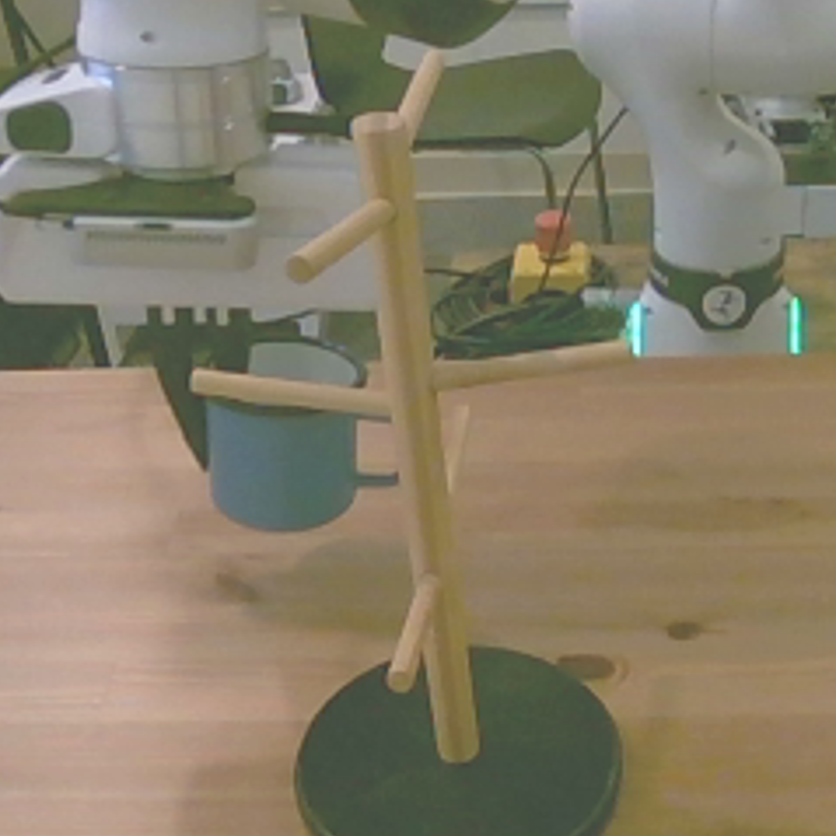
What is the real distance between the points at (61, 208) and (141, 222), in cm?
3.8
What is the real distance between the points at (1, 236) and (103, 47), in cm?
11.7
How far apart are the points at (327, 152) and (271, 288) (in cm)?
7.3
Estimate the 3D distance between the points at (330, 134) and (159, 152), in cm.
8.3
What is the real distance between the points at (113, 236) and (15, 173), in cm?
5.2
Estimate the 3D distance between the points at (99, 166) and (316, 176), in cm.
10.0
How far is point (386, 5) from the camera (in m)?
0.605
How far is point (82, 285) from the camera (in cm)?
67.2
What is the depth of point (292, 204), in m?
0.655
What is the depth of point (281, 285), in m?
0.673
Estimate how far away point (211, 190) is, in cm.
64.0
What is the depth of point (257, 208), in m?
0.655
